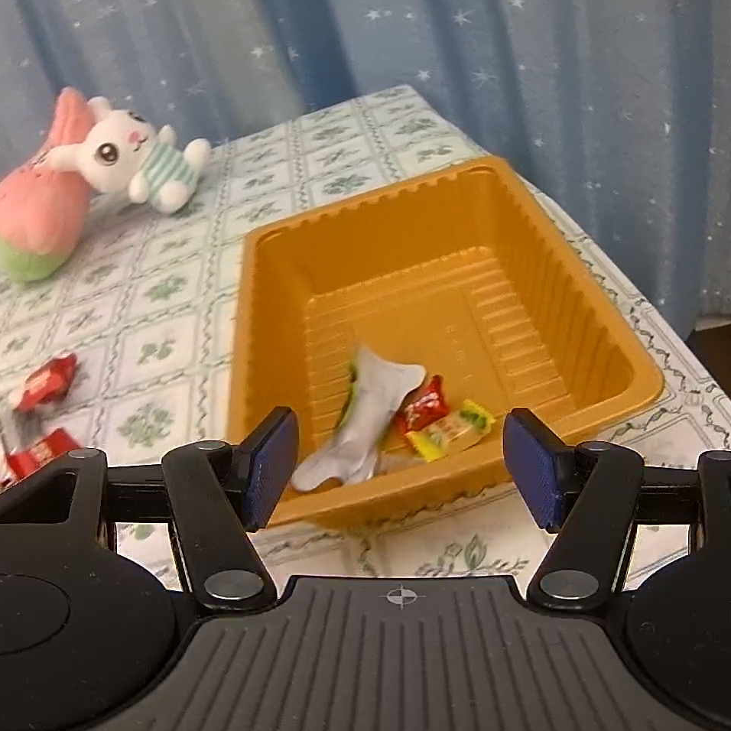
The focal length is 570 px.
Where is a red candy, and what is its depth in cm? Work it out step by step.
Pixel: (425, 407)
Endpoints: (399, 433), (443, 391)
Size in pixels = √((443 − 399)² + (433 − 391)²) = 61 px
Physical size ≈ 3.7 cm
Depth = focal length × physical size ÷ size in pixels = 570 × 3.7 ÷ 61 = 34.6 cm
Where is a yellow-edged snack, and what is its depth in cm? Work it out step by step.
Pixel: (463, 428)
Endpoints: (417, 452), (489, 411)
Size in pixels = √((489 − 417)² + (452 − 411)²) = 83 px
Physical size ≈ 4.8 cm
Depth = focal length × physical size ÷ size in pixels = 570 × 4.8 ÷ 83 = 33.0 cm
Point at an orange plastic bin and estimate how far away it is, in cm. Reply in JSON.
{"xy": [450, 273], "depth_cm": 45.1}
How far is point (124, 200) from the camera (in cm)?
78.1
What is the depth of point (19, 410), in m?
0.413
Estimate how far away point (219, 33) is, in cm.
77.1
